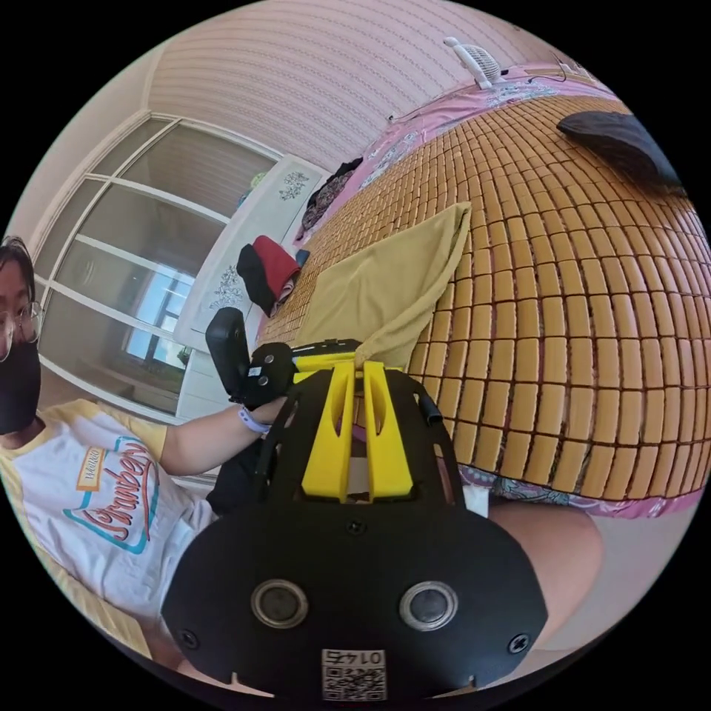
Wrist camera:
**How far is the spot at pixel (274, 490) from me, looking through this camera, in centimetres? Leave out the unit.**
5

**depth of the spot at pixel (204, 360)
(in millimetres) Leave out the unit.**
1179

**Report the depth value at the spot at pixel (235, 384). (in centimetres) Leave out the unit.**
20

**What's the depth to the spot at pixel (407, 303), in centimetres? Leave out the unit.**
27

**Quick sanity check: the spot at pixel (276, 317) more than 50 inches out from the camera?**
No.

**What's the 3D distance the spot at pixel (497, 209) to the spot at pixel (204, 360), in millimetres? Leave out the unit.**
1572

